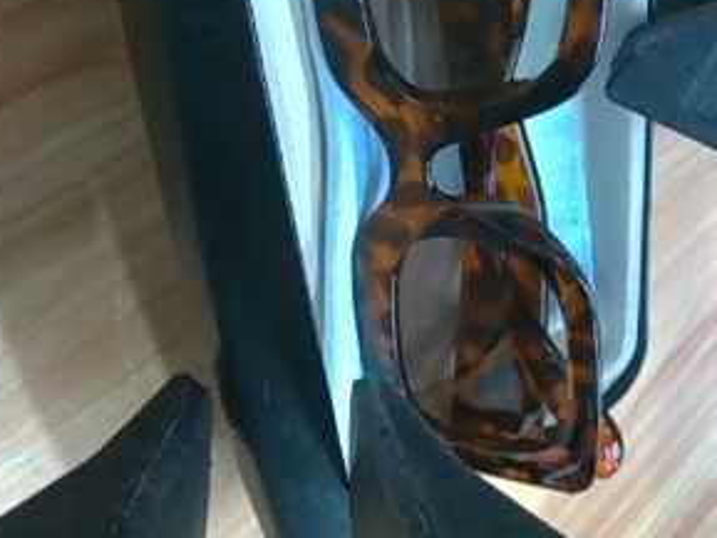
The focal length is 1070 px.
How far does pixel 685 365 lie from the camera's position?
0.371 meters

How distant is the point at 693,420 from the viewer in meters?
0.393

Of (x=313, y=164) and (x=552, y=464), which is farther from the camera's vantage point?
(x=552, y=464)

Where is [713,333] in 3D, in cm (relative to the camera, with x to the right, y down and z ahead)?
(12.1, 2.2, 38.0)

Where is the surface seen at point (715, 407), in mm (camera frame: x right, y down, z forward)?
(131, 51, 407)

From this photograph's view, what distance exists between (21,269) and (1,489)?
38 millimetres

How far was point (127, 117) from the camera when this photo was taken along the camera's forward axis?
0.165 meters

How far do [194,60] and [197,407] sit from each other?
4.2cm

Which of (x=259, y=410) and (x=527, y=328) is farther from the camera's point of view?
(x=527, y=328)

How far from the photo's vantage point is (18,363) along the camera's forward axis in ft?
0.543

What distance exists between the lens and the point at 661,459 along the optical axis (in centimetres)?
38.2

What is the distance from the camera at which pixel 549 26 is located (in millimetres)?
161

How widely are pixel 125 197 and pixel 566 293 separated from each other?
7.4cm

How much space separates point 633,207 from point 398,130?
0.057m

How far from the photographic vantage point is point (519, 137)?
0.554ft

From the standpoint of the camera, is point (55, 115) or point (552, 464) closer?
point (55, 115)

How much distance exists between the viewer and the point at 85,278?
0.170m

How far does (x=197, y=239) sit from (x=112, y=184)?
0.113ft

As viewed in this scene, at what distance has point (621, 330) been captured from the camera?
20.1 cm

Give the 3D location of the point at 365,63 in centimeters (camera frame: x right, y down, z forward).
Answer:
(0.1, -2.9, 15.0)
